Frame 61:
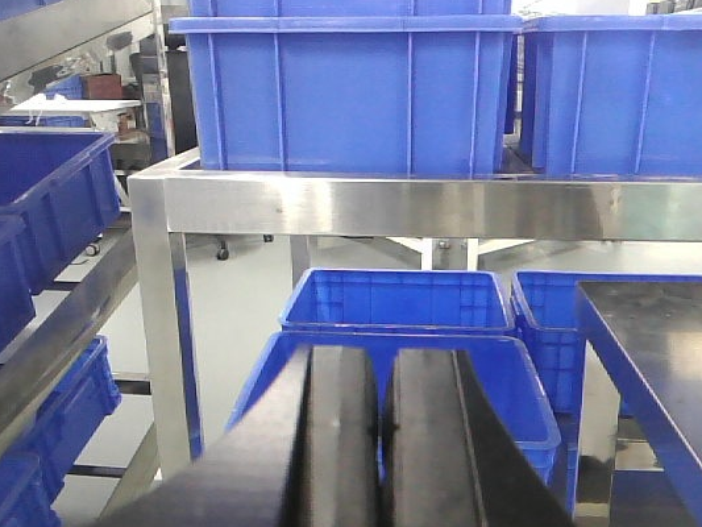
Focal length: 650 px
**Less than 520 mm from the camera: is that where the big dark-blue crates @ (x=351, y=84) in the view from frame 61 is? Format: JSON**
{"value": false}

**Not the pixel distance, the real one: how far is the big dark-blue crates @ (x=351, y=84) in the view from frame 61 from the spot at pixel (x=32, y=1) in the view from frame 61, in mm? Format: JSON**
{"value_mm": 509}

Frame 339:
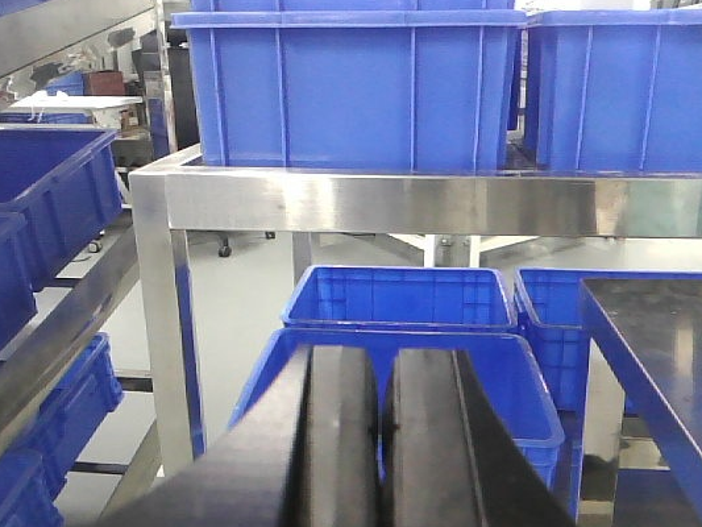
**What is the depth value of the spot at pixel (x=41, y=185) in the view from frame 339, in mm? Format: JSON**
{"value_mm": 1032}

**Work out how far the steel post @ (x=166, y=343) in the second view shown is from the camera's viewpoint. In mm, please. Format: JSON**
{"value_mm": 700}

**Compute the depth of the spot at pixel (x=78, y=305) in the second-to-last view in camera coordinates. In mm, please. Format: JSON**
{"value_mm": 1053}

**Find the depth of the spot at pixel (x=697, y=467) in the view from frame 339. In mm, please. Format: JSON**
{"value_mm": 392}

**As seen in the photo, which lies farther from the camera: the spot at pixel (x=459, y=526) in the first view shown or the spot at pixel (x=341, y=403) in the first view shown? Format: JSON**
{"value": "spot at pixel (x=341, y=403) in the first view shown"}

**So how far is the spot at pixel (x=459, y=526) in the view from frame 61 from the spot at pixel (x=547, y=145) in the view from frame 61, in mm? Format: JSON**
{"value_mm": 655}

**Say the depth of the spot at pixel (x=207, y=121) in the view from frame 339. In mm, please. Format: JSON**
{"value_mm": 691}

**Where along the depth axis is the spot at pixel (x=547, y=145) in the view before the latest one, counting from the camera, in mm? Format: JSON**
{"value_mm": 680}

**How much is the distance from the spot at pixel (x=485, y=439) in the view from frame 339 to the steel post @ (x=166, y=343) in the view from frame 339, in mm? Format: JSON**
{"value_mm": 650}

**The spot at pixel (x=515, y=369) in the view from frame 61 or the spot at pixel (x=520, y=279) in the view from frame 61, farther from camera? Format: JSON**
{"value": "spot at pixel (x=520, y=279) in the view from frame 61"}

